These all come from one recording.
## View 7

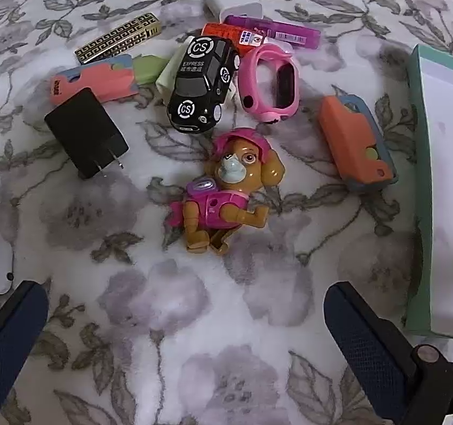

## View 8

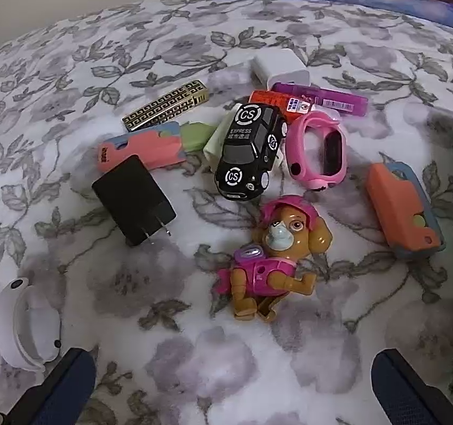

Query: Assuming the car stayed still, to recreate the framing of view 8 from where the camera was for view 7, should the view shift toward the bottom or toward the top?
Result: toward the top
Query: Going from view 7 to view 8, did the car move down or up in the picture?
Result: down
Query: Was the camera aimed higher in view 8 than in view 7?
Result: yes
